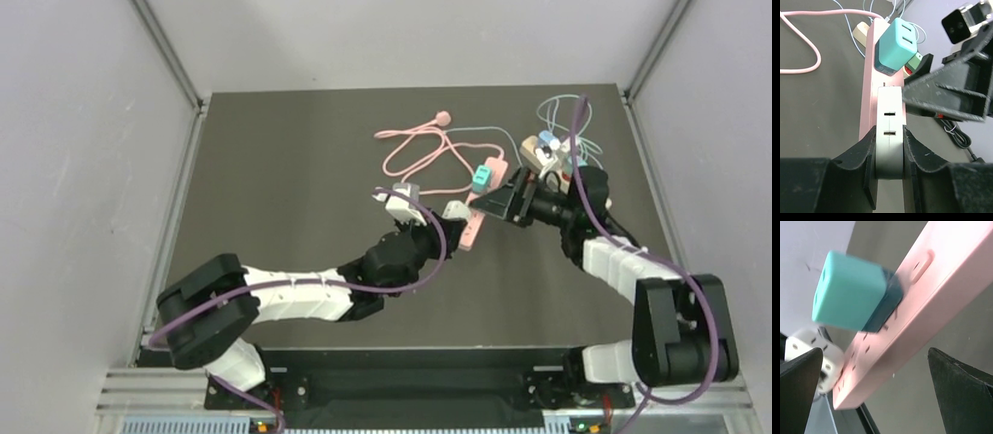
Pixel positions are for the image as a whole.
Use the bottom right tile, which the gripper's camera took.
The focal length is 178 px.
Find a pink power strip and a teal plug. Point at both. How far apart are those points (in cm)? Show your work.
Pink power strip: at (952, 276), depth ~ 8.0 cm
Teal plug: at (850, 292), depth ~ 9.7 cm
Difference across the image ~ 4.9 cm
Depth difference = 9.7 - 8.0 = 1.7 cm
Straight-line distance = sqrt(difference across the image**2 + depth difference**2) = sqrt(4.9**2 + 1.7**2) = 5.2 cm
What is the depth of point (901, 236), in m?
0.41
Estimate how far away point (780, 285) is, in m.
0.75
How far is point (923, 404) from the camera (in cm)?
28.1
